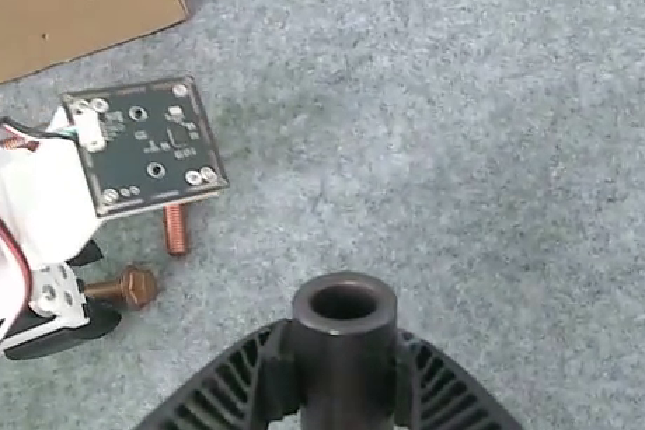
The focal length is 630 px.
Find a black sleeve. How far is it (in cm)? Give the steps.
Pixel: (341, 411)
Edge pixels: (300, 373), (396, 373)
Apparent size = 396 - 300 = 96 px
Physical size ≈ 1.9 cm
Distance = focal length · physical size / apparent size = 630 · 1.9 / 96 = 12.5 cm
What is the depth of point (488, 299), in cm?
29.8
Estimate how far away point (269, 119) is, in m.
0.322
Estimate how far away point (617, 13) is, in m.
0.340
